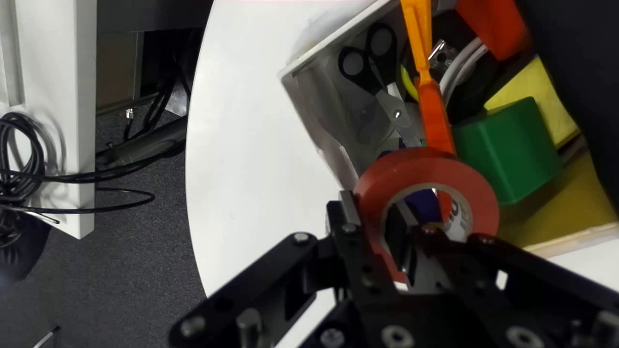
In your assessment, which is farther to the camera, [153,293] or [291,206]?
[153,293]

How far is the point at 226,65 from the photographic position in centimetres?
32.4

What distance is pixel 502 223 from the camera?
0.786 ft

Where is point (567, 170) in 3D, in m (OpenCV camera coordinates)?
(0.194, -0.002, 0.245)

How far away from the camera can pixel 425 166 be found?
0.14m

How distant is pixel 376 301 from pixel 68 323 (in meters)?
2.93

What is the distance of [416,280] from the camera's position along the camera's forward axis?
4.79 inches

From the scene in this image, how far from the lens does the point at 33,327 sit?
8.206 feet

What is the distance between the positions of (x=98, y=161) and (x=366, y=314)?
505mm

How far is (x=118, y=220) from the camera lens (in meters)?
1.64

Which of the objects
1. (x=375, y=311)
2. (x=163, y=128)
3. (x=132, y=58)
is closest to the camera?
(x=375, y=311)

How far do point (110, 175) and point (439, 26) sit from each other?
44.8cm

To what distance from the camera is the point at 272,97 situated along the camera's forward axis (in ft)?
1.06

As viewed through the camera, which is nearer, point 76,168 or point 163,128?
point 76,168

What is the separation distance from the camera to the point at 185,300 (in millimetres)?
1758

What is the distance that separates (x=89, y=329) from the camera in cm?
223.5

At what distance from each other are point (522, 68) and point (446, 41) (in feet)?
0.17

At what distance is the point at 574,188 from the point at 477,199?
132mm

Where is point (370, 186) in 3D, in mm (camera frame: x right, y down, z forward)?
(30, 6, 150)

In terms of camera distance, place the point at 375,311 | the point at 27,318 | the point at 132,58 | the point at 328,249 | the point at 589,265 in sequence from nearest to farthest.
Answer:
the point at 375,311
the point at 328,249
the point at 589,265
the point at 132,58
the point at 27,318

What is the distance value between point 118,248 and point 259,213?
1.68 metres

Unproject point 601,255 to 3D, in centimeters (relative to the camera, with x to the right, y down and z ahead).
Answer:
(26.1, 7.2, 29.2)

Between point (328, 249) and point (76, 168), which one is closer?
point (328, 249)
